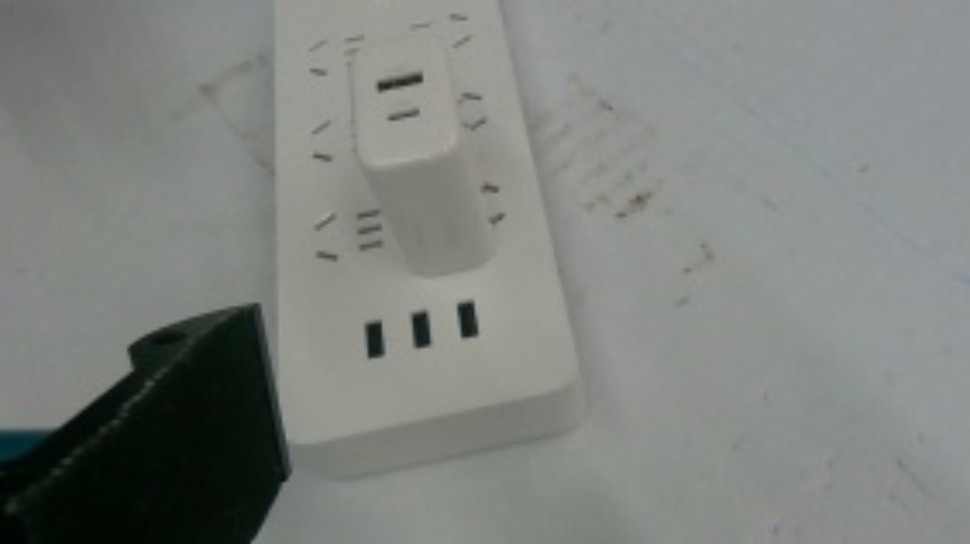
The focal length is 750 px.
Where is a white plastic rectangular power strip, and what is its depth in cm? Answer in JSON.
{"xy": [428, 346], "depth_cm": 21.8}
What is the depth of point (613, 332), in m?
0.250
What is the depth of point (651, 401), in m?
0.238
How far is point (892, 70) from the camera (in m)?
0.294
